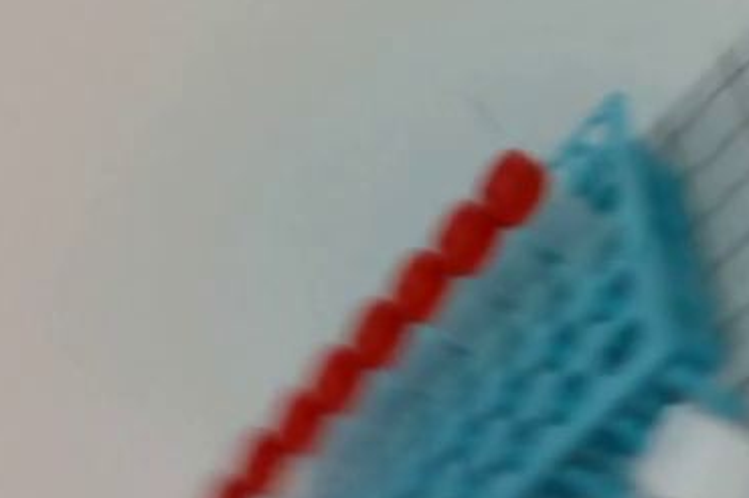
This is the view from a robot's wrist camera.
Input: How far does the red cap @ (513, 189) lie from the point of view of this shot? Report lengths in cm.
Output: About 40.2 centimetres.
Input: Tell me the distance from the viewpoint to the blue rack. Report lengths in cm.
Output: About 42.2 centimetres.
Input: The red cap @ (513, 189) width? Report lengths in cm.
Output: About 2.0 centimetres.
